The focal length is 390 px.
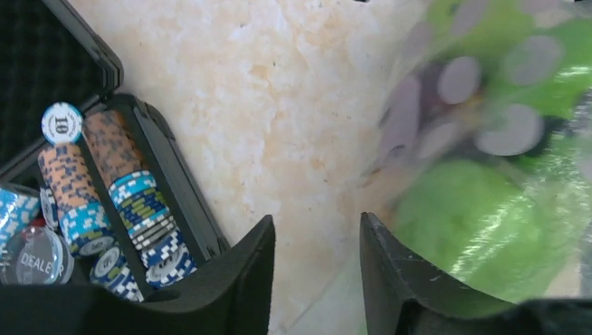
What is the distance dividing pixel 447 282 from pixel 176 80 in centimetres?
38.9

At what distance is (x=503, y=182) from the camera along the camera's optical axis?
16.2 centimetres

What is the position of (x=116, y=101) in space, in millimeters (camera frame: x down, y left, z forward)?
(-60, 164, 368)

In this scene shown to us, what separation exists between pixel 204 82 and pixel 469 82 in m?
0.28

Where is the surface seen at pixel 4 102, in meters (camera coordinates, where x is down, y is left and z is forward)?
(-0.061, 0.275, 0.384)

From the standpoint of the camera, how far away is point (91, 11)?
48.0 centimetres

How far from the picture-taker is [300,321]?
0.33m

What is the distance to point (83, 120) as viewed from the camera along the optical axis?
1.161 ft

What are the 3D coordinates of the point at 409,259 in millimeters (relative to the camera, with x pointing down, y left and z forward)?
(23, -28, 96)

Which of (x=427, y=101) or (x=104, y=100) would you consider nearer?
(x=427, y=101)

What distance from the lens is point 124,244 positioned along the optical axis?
1.083 ft

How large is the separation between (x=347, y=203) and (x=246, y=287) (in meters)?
0.26

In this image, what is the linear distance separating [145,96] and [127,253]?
0.18 metres

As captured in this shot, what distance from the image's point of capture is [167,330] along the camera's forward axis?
4.3cm

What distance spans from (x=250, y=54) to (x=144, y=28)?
140mm

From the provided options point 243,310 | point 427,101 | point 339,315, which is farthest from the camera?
point 339,315

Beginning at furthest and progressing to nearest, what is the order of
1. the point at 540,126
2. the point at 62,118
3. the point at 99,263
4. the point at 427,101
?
1. the point at 62,118
2. the point at 99,263
3. the point at 427,101
4. the point at 540,126

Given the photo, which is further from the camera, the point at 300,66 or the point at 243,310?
the point at 300,66

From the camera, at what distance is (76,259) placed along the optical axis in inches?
13.44

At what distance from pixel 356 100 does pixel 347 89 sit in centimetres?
1.4

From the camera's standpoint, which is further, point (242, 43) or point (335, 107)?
point (242, 43)

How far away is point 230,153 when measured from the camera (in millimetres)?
380

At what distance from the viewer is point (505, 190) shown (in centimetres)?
16.0
